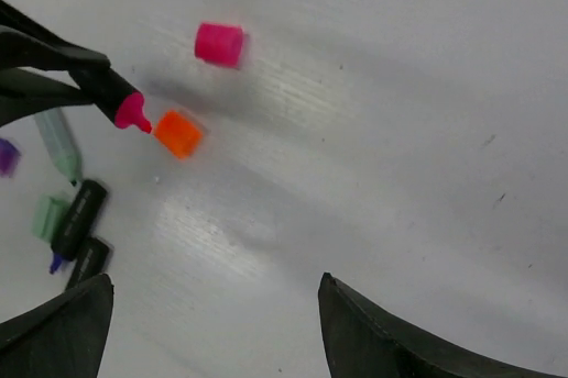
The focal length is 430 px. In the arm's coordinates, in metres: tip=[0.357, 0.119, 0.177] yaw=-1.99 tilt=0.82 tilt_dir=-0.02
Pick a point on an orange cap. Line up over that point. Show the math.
Orange cap: at (177, 133)
Going straight down, the gripper lands at: (315, 230)
Gap right in the image: about -0.102 m
Gap up in the image: about 0.069 m
Image right, in the arm's axes = (cos(yaw), sin(yaw)) = (cos(-1.99), sin(-1.99)) = (-0.407, -0.913)
Image up, in the arm's axes = (-sin(yaw), cos(yaw)) = (0.913, -0.407)
Move = gap right * image right + gap up * image up = -0.102 * (-0.407, -0.913) + 0.069 * (0.913, -0.407) = (0.105, 0.065) m
New position = tip + move = (0.357, 0.119) + (0.105, 0.065) = (0.462, 0.184) m
Distance to move = sqrt(0.105^2 + 0.065^2) = 0.123 m
Already lined up (within 0.02 m)? 0.123 >= 0.02, so no
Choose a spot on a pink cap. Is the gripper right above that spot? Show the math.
Pink cap: at (219, 43)
Going straight down, the gripper lands at: (315, 230)
Gap right in the image: about -0.069 m
Gap up in the image: about 0.130 m
Image right, in the arm's axes = (cos(yaw), sin(yaw)) = (cos(-1.99), sin(-1.99)) = (-0.407, -0.913)
Image up, in the arm's axes = (-sin(yaw), cos(yaw)) = (0.913, -0.407)
Move = gap right * image right + gap up * image up = -0.069 * (-0.407, -0.913) + 0.130 * (0.913, -0.407) = (0.147, 0.010) m
New position = tip + move = (0.357, 0.119) + (0.147, 0.010) = (0.504, 0.129) m
Distance to move = sqrt(0.147^2 + 0.010^2) = 0.147 m
Lined up (within 0.02 m)? 0.147 >= 0.02, so no
